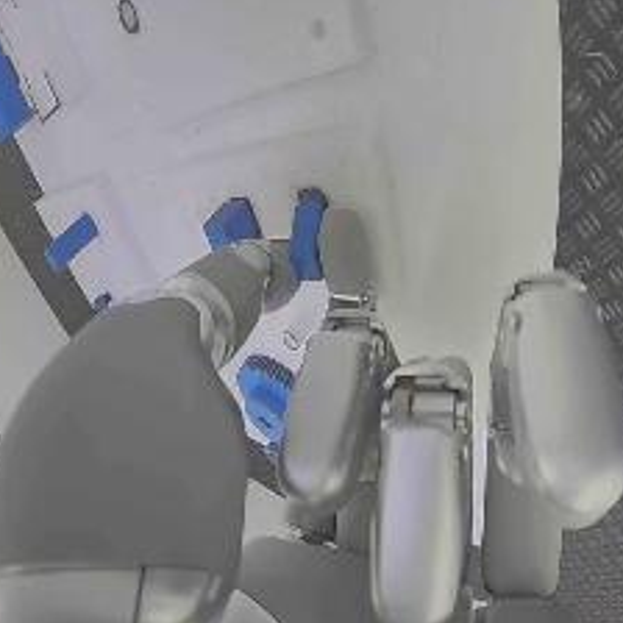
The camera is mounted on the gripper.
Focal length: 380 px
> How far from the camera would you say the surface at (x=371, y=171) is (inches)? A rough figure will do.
4 in
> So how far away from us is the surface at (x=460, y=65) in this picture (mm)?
89 mm
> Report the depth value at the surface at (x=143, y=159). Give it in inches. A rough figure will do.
7 in
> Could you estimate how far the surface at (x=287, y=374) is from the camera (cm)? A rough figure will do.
21 cm
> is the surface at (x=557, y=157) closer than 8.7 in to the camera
yes
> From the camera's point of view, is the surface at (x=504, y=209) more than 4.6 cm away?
yes
